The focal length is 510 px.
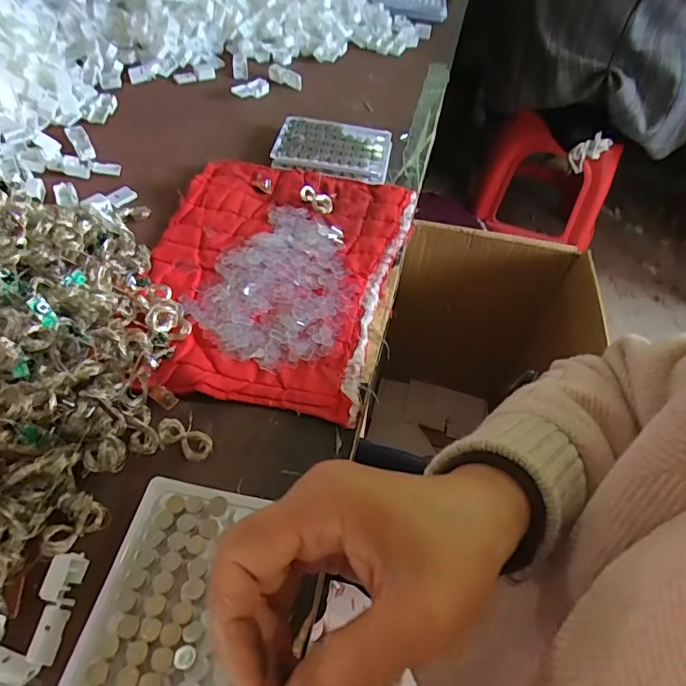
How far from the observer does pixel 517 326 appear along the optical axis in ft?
3.555

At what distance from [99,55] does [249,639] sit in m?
0.778

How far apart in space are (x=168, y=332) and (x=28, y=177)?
270 mm

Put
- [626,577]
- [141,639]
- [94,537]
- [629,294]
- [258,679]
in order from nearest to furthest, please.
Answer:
1. [258,679]
2. [626,577]
3. [141,639]
4. [94,537]
5. [629,294]

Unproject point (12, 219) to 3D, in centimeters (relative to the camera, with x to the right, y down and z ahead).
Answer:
(-23.7, -8.8, 36.3)

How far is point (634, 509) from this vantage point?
8.36 inches

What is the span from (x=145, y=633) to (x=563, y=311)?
3.158ft

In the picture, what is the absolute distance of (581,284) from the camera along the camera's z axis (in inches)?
37.57

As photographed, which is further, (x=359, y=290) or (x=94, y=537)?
(x=359, y=290)

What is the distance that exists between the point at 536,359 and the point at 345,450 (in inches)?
35.75

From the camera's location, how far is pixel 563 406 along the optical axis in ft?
0.945

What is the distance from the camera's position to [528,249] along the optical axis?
879 millimetres

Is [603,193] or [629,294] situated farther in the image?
[629,294]

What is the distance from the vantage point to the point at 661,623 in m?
0.168

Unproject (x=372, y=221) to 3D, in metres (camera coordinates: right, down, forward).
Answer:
(0.030, -0.126, 0.523)

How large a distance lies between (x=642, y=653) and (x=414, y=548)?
0.272 ft

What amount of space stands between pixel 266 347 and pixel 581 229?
1274 mm

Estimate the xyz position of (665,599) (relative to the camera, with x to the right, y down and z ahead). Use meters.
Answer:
(0.109, 0.087, 0.172)

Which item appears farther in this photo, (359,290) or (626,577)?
(359,290)

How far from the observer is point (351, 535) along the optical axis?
176 millimetres

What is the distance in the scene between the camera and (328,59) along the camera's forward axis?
0.786m

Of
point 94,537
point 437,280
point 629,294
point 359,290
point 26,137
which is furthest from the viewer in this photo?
point 629,294

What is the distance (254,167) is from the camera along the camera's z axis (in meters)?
0.567
